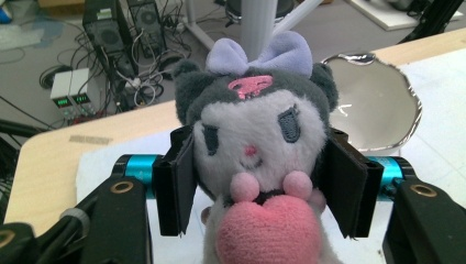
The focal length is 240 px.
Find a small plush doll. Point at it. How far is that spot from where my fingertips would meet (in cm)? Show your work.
Where the fingertips would meet: pixel (253, 147), depth ≈ 11.4 cm
Small plush doll: pixel (256, 105), depth ≈ 8.5 cm
Forward = object depth - fingertip depth = 8.5 - 11.4 = -2.9 cm
Right of the fingertips ≈ -0.1 cm
Down from the fingertips ≈ -1.7 cm
Total distance = √(forward² + right² + down²) = √((-2.9)² + (-0.1)² + (-1.7)²) = 3.4 cm
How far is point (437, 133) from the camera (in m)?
0.350
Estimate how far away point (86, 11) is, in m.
1.214
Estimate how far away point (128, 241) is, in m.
0.050
